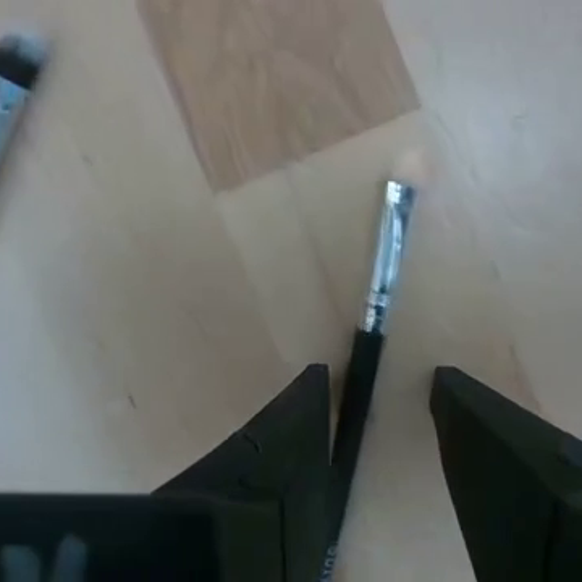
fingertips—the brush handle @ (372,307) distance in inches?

approx 0.6 inches

